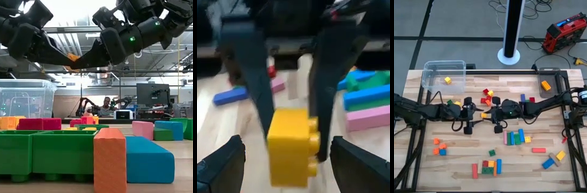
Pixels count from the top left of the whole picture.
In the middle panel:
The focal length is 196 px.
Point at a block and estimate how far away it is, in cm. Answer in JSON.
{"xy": [293, 146], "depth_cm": 8.9}
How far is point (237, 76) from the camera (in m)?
0.15
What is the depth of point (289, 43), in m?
0.14
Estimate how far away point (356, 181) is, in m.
0.08
